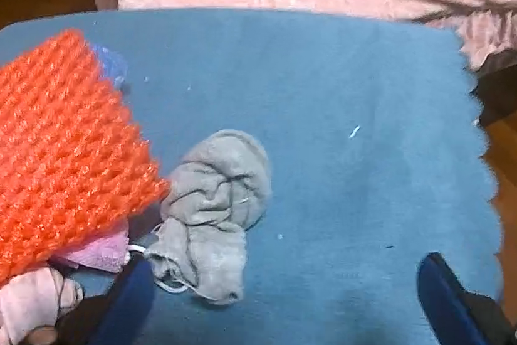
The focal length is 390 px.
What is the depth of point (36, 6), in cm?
205.3
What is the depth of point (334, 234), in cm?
18.0
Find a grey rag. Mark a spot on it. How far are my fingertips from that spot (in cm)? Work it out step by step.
Where the fingertips would meet: pixel (289, 266), depth ≈ 12.9 cm
Grey rag: pixel (220, 188), depth ≈ 16.0 cm
Ahead = object depth - fingertip depth = 16.0 - 12.9 = 3.1 cm
Right of the fingertips ≈ -2.9 cm
Down from the fingertips ≈ -2.5 cm
Distance = √(ahead² + right² + down²) = √(3.1² + (-2.9)² + (-2.5)²) = 4.9 cm
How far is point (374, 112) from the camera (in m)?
0.250
